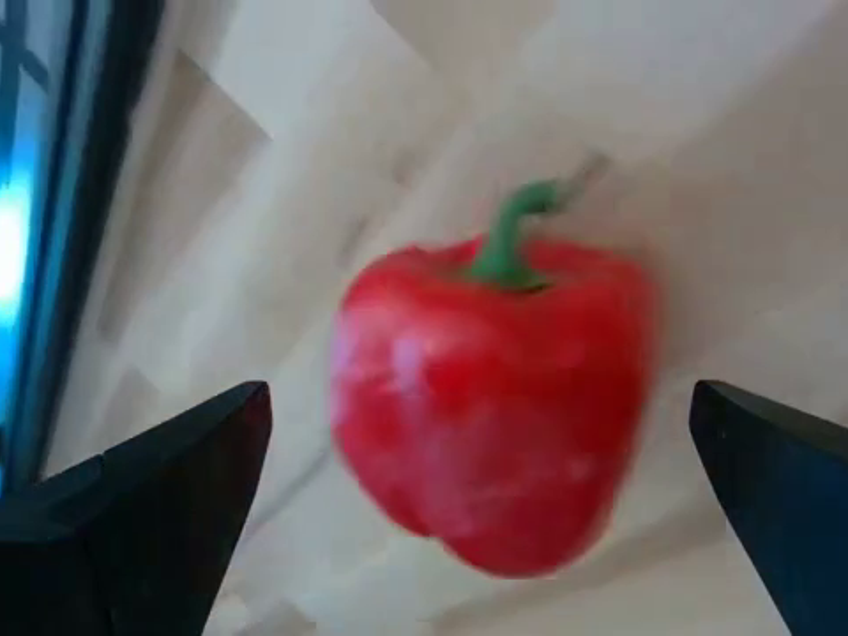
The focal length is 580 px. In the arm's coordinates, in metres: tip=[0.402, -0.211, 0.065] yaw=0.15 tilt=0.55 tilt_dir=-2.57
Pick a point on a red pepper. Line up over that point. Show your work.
Red pepper: pixel (497, 334)
Going straight down, the gripper lands at: (530, 370)
Gap right in the picture ~ -0.008 m
Gap up in the picture ~ 0.005 m
Picture right, in the arm's axes = (cos(yaw), sin(yaw)) = (cos(0.15), sin(0.15)) = (0.989, 0.149)
Picture up, in the arm's axes = (-sin(yaw), cos(yaw)) = (-0.149, 0.989)
Move = gap right * picture right + gap up * picture up = -0.008 * (0.989, 0.149) + 0.005 * (-0.149, 0.989) = (-0.009, 0.004) m
Target = tip + move = (0.402, -0.211) + (-0.009, 0.004) = (0.393, -0.207) m
Distance to move = sqrt((-0.009)**2 + 0.004**2) = 0.010 m
Lined up before the move (within 0.02 m)? 0.010 < 0.02, so yes
